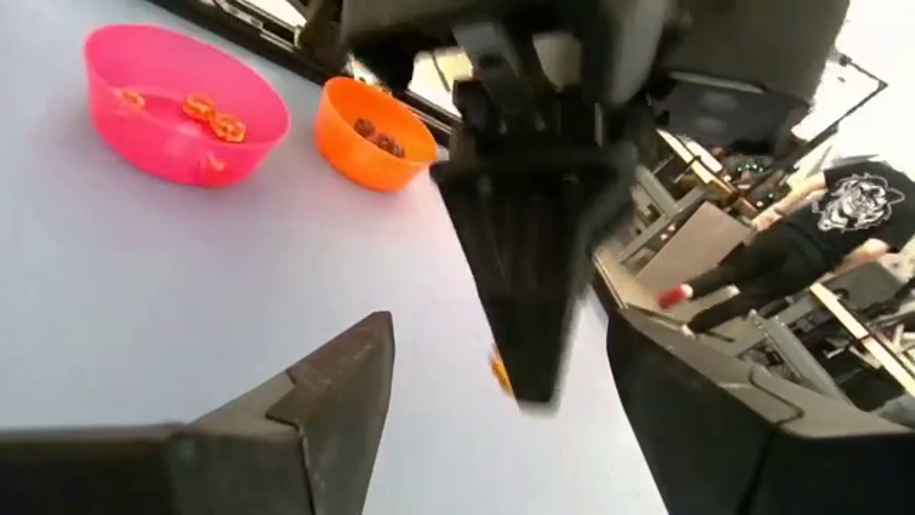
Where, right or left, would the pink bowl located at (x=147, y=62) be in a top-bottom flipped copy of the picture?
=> Left.
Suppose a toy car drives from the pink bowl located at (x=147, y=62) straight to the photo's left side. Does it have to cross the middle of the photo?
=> No.
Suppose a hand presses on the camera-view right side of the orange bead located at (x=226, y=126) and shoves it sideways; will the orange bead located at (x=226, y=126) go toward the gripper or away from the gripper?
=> Away from the gripper.
